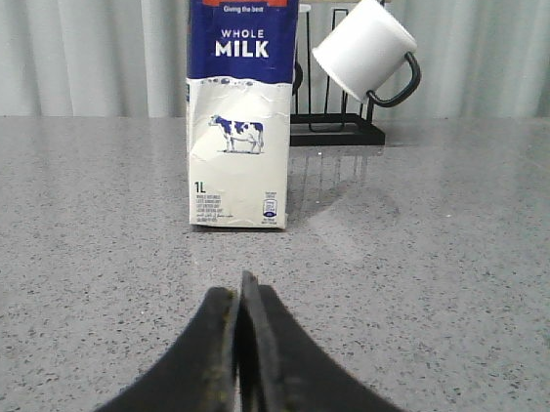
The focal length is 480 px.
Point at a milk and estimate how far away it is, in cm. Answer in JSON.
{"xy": [240, 55], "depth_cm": 32.0}
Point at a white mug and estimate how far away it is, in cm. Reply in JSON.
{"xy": [368, 45], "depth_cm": 52.3}
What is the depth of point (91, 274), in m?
0.310
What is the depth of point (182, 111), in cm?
76.2
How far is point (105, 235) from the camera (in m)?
0.363
